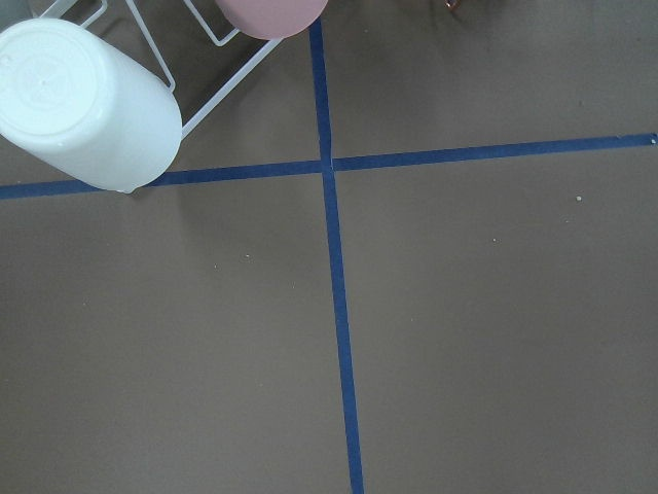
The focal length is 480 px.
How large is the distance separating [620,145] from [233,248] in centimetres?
31.6

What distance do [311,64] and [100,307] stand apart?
0.243 meters

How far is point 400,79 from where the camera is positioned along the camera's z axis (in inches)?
14.54

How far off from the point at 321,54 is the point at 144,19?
13.4cm

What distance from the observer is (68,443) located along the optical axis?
1.174ft

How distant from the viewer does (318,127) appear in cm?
36.6

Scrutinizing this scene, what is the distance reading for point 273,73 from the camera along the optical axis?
363 millimetres

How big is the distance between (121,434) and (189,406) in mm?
55

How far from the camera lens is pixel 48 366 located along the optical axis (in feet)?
1.169

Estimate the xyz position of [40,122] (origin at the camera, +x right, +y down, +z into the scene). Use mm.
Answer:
(-120, -53, 198)

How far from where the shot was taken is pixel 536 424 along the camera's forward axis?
0.380 meters

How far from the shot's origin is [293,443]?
1.208 ft

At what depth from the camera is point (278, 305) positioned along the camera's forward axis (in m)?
0.366

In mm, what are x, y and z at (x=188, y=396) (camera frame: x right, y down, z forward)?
(-107, 111, 363)

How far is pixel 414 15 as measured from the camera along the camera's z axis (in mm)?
369

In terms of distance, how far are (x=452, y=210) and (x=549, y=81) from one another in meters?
0.128

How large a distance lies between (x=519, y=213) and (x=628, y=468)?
226 millimetres

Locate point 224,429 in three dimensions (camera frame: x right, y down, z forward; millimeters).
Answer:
(-80, 137, 365)
